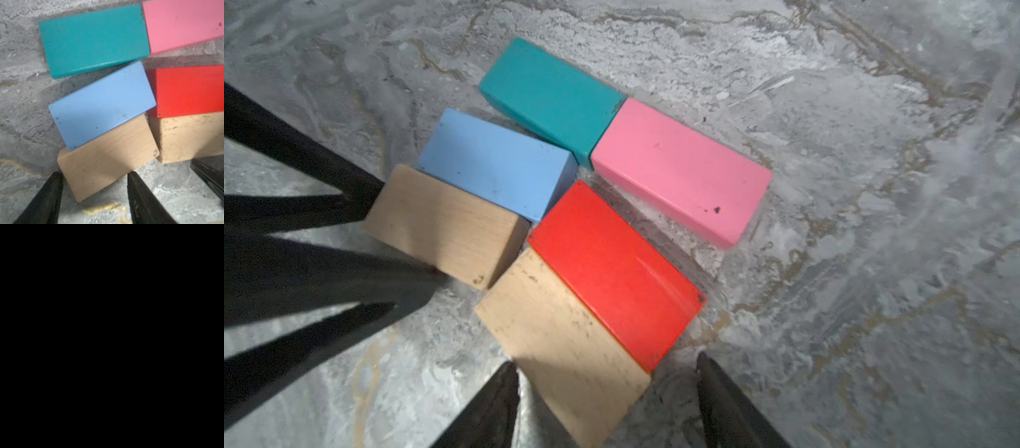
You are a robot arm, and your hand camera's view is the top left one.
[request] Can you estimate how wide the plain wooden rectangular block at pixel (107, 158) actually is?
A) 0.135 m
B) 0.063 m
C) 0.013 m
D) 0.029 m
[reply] D)
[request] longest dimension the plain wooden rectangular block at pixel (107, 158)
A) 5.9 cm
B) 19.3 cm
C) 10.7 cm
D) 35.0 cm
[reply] A)
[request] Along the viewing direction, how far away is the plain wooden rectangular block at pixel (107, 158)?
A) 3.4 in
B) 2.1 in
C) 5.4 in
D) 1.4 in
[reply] A)
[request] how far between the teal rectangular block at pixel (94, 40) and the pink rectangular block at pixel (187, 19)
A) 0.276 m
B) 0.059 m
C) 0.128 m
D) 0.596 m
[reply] B)
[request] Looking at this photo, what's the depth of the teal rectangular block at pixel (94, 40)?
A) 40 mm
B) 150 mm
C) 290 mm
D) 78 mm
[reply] D)
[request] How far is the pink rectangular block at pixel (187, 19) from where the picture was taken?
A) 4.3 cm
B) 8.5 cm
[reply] B)
